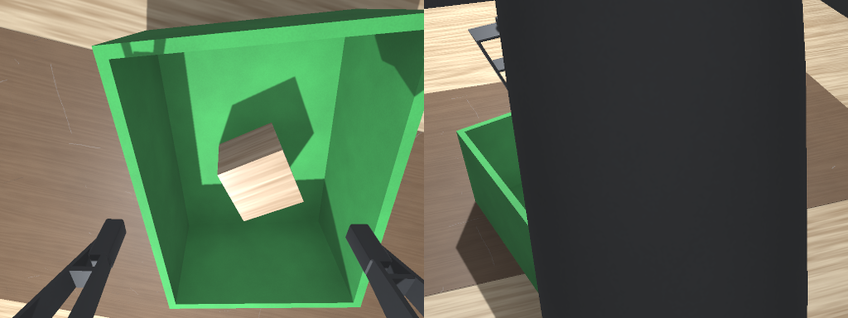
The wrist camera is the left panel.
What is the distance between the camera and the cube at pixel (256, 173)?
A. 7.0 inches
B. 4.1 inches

A

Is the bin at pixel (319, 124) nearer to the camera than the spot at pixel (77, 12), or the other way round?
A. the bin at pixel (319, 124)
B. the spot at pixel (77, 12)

B

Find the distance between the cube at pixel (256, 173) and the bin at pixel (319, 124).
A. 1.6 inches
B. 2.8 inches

B

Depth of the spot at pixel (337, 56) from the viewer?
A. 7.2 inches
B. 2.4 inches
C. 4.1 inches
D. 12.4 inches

A

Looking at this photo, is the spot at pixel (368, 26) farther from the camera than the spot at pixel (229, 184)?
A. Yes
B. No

B

